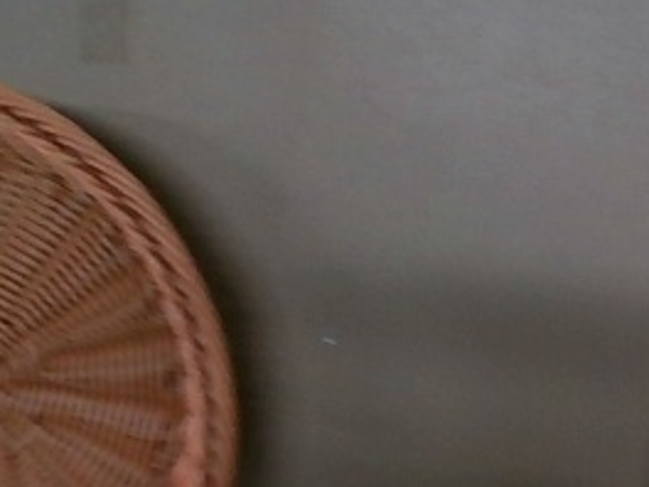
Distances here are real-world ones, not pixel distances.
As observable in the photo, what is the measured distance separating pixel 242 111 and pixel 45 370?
0.529 ft

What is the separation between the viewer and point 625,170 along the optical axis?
40.9 cm

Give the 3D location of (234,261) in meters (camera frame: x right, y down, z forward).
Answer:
(-0.041, 0.010, 0.458)

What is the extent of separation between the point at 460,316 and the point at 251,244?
103 mm

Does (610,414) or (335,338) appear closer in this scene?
(610,414)

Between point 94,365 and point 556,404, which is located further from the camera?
point 94,365

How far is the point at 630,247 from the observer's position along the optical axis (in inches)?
16.19

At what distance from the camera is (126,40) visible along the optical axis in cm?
45.9

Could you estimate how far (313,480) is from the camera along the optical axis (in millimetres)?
461

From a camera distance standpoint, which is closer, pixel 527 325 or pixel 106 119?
pixel 527 325

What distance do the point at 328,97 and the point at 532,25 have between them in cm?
9.5

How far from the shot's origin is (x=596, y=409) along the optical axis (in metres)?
0.422

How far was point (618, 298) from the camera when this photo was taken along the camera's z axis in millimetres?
415

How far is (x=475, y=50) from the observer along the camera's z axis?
42.0cm

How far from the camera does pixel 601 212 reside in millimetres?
413

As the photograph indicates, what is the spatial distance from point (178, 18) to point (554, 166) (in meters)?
0.182

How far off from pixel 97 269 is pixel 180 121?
0.080 meters

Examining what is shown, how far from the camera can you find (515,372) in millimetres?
430

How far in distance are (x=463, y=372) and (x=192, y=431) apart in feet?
0.410

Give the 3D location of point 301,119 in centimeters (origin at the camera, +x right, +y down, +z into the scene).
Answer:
(-0.9, -5.5, 44.3)

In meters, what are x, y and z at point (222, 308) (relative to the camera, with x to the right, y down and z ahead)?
(-0.048, 0.032, 0.462)
